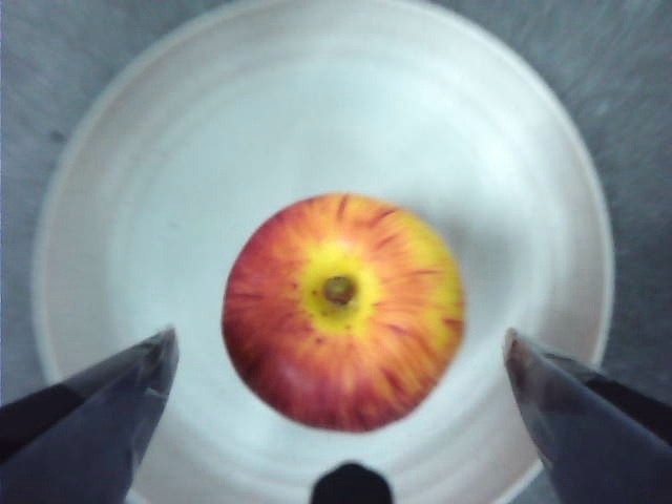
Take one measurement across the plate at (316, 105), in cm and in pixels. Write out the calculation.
Actual size ≈ 23.6 cm
Edges: (35, 252), (611, 252)
Size in pixels = 611 - 35 = 576 px
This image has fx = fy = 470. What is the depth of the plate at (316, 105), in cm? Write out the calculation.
Depth = focal length · actual size / size in pixels = 470 · 23.6 / 576 = 19.3 cm
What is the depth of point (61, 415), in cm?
8.4
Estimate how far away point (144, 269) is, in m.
0.20
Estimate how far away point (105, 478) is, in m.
0.10
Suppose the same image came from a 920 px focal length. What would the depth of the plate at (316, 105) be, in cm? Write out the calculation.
Depth = focal length · actual size / size in pixels = 920 · 23.6 / 576 = 37.7 cm
